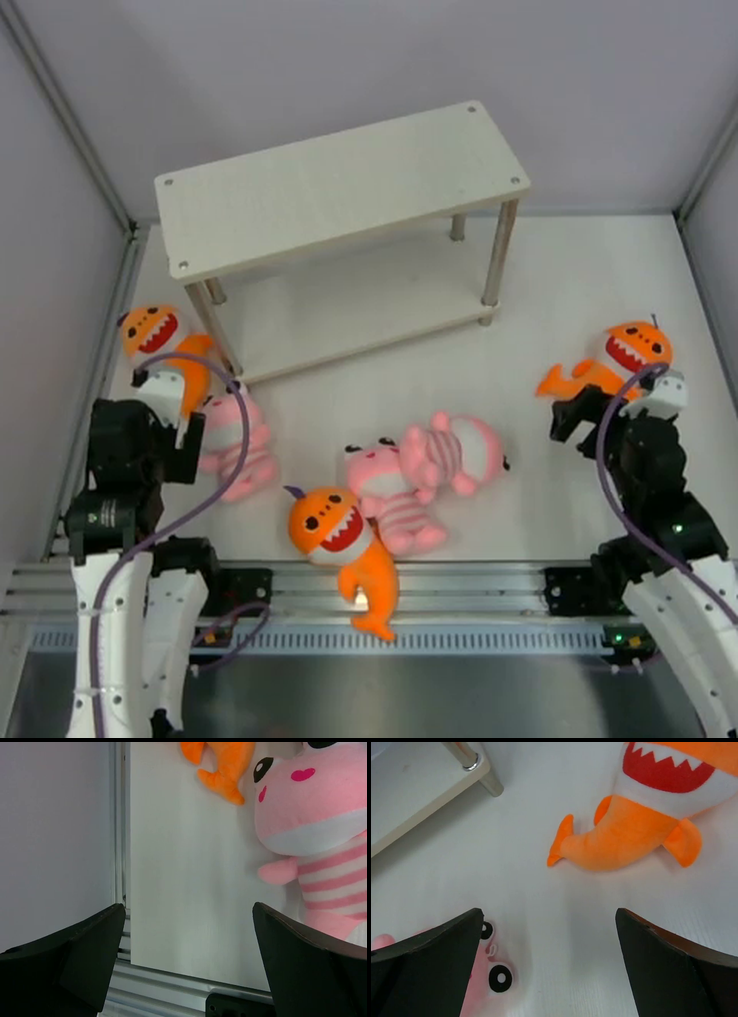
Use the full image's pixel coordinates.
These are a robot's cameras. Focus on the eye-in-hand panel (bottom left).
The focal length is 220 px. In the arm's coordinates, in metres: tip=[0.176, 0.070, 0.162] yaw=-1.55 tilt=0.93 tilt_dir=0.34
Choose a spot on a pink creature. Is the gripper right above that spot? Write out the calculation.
Pink creature: pixel (310, 817)
Where the gripper would land: (234, 894)
Gap right in the picture ≈ 0.078 m
Gap up in the picture ≈ 0.068 m
Picture right, in the arm's axes = (cos(yaw), sin(yaw)) = (cos(-1.55), sin(-1.55)) = (0.021, -1.000)
Picture up, in the arm's axes = (-sin(yaw), cos(yaw)) = (1.000, 0.021)
Move = gap right × picture right + gap up × picture up = 0.078 × (0.021, -1.000) + 0.068 × (1.000, 0.021) = (0.070, -0.077) m
Goal = tip + move = (0.176, 0.070) + (0.070, -0.077) = (0.246, -0.007) m
Length of the move = √(0.070² + (-0.077)²) = 0.104 m
Lined up (within 0.02 m)? 0.104 ≥ 0.02, so no
